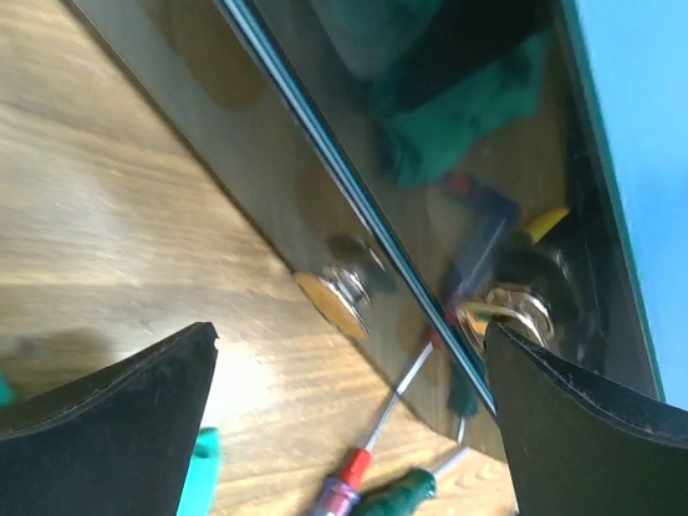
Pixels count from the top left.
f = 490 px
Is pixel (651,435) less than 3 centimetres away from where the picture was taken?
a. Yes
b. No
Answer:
b.
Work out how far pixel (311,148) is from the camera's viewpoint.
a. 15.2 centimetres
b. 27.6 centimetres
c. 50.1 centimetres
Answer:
a.
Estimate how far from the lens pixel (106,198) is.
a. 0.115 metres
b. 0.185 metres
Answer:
b.
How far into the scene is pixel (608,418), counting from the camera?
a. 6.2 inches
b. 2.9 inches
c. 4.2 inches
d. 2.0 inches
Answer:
b.
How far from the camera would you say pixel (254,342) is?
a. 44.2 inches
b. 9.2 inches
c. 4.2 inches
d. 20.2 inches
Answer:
b.
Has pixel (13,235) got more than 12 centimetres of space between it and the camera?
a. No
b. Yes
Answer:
b.
